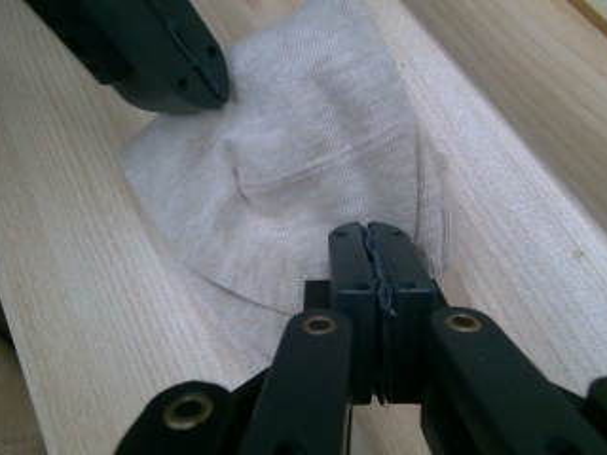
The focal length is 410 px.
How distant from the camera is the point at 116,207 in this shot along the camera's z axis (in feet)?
0.462

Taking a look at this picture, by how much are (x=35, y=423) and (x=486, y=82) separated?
0.607 feet

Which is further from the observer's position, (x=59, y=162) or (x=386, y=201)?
(x=59, y=162)

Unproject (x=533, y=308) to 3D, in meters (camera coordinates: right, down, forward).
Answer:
(0.063, 0.022, 0.108)

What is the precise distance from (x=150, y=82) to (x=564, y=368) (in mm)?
124

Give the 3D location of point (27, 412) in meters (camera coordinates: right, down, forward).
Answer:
(-0.091, 0.061, 0.141)

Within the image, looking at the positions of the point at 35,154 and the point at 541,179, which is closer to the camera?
the point at 541,179

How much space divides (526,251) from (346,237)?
0.062 meters

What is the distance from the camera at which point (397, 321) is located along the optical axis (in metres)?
0.064

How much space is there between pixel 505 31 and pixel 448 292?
9.1 centimetres

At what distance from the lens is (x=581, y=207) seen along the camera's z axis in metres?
0.113

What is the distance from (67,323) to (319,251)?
0.086m

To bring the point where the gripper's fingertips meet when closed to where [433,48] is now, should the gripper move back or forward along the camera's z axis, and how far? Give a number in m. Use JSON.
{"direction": "forward", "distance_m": 0.025}

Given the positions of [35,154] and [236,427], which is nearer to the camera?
[236,427]

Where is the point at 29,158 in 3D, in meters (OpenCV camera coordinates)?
(-0.098, -0.025, 0.153)

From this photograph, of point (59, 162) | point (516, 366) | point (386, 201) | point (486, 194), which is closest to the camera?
point (516, 366)

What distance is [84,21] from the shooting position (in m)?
0.083

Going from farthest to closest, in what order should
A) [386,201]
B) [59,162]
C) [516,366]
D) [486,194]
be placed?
[59,162], [486,194], [386,201], [516,366]

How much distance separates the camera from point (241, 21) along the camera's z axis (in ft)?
0.503

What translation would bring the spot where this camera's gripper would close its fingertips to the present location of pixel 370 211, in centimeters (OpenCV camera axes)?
(0.1, -1.3, -1.1)

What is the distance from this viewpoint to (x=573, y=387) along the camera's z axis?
0.332 ft

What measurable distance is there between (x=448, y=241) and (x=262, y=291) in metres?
0.055

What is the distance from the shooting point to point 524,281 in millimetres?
111

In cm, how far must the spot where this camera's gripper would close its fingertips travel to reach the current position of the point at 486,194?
4.3

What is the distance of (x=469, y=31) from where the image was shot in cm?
13.6

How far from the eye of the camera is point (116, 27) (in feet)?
0.276

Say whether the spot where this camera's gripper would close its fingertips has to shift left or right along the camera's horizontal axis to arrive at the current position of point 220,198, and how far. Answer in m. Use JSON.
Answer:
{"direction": "left", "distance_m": 0.038}
